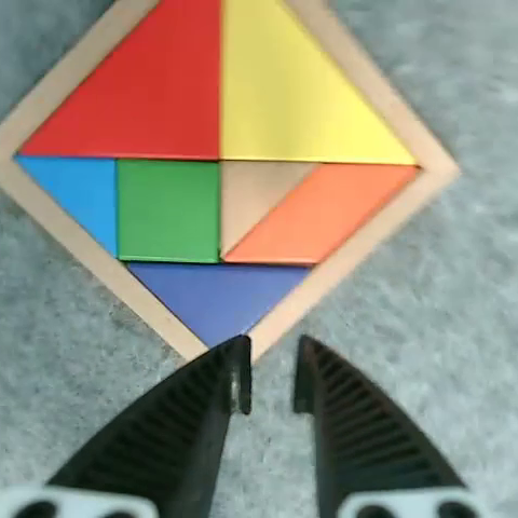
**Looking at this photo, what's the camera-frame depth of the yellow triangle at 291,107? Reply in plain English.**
The yellow triangle at 291,107 appears at a camera distance of 16.9 cm.

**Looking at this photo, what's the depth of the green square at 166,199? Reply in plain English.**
The green square at 166,199 appears at a camera distance of 17.4 cm.

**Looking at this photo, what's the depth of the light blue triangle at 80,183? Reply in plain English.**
The light blue triangle at 80,183 appears at a camera distance of 17.2 cm.

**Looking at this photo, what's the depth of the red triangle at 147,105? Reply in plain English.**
The red triangle at 147,105 appears at a camera distance of 16.6 cm.

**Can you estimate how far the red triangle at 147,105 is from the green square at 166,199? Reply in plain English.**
The straight-line distance between the green square at 166,199 and the red triangle at 147,105 is 3.2 cm.

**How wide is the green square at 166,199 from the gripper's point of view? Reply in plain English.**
The green square at 166,199 has a width of 3.6 cm.

